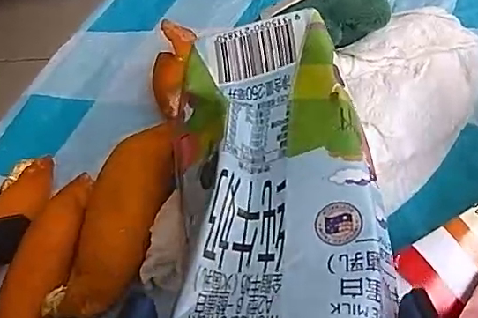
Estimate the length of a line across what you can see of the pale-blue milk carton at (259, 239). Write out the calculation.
Physical span ≈ 4.6 cm
Edge pixels: (187, 230), (389, 257)
Span in pixels = √((389 − 187)² + (257 − 230)²) = 204 px
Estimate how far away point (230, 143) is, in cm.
13.7
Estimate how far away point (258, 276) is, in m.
0.109
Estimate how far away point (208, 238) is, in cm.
11.9
